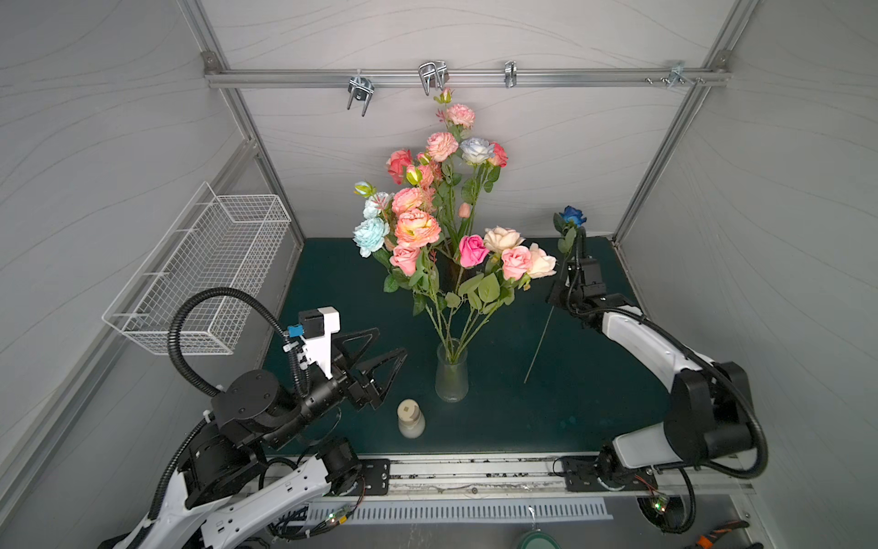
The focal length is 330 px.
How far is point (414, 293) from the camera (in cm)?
67.5
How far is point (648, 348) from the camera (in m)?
0.532
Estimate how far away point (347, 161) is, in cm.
104.4
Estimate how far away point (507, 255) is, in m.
0.597
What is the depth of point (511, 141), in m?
0.980
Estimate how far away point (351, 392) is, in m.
0.450
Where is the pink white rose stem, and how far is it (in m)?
(516, 260), 0.591 m
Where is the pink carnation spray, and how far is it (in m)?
(430, 171), 0.802 m
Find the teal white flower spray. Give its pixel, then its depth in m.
(370, 236), 0.596 m
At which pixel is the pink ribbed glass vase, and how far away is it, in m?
(445, 267), 0.678 m
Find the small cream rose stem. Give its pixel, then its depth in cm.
(498, 238), 64.9 cm
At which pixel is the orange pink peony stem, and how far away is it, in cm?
(415, 228), 55.8 cm
